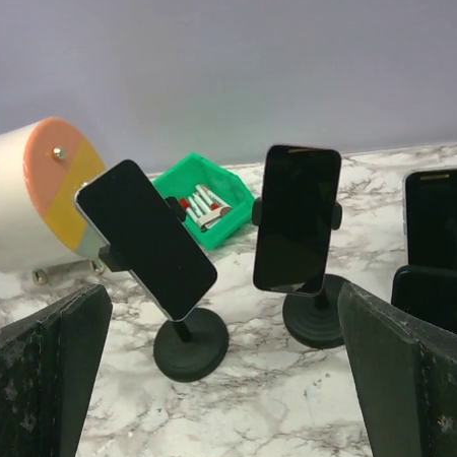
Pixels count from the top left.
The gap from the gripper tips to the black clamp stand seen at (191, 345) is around 42.7 centimetres.
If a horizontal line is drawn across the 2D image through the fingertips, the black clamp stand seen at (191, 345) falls below it.
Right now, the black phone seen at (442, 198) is 36.2 centimetres from the gripper tips.
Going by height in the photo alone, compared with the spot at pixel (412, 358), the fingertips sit higher.
